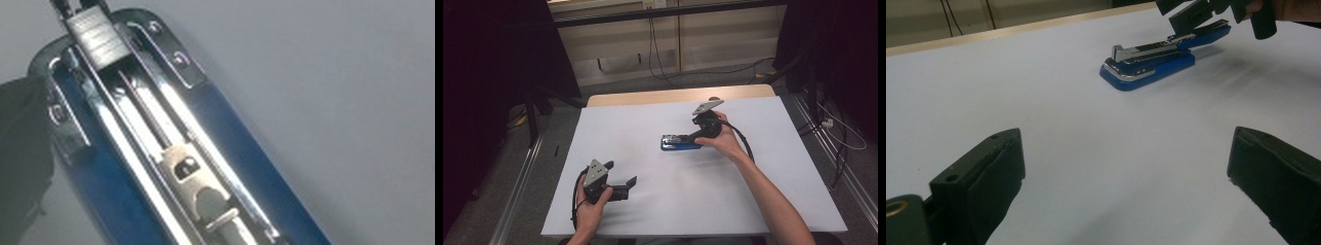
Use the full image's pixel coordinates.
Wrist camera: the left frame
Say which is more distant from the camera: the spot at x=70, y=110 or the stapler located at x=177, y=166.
spot at x=70, y=110
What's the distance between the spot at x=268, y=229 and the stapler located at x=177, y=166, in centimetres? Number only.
2.8
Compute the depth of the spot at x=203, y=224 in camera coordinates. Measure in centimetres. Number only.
11.8
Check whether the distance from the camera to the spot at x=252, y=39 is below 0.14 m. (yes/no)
no
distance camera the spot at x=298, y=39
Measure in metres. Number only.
0.184
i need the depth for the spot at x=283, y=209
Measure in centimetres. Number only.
14.2
